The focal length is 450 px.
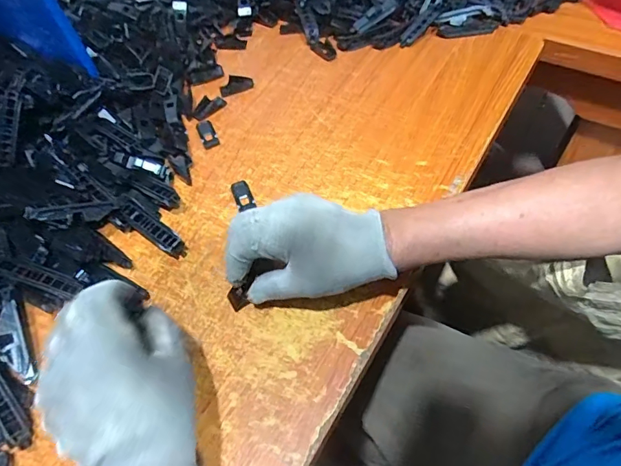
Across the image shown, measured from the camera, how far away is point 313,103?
20.73 inches

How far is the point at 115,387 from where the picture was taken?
0.261 m

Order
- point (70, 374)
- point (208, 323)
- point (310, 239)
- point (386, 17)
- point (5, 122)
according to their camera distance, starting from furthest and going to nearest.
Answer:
point (386, 17), point (5, 122), point (208, 323), point (310, 239), point (70, 374)

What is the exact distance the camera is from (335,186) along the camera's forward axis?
1.501ft

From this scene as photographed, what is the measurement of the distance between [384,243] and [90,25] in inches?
19.10

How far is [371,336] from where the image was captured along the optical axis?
1.215 ft

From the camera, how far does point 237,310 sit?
1.293 ft

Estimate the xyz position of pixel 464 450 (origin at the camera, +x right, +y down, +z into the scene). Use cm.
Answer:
(14.2, 20.1, 41.3)

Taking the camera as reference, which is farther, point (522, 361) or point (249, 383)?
point (522, 361)

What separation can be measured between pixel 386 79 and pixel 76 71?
1.206 ft

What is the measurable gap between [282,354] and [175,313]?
0.105 m

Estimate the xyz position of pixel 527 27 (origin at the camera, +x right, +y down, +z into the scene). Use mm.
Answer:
(276, -261, 569)

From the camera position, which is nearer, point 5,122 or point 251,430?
point 251,430

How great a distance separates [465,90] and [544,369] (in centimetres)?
31.3

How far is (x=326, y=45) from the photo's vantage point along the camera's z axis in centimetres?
57.1

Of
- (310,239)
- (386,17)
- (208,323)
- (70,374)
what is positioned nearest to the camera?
(70,374)

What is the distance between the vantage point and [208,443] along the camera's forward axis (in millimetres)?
338

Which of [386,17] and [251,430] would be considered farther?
[386,17]

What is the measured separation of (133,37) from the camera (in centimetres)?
56.1

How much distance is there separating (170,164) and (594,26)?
544 mm

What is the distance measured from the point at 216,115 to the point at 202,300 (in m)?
0.237

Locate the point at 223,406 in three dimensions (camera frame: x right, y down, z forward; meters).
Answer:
(-0.068, 0.136, 0.352)

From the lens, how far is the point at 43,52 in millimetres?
523
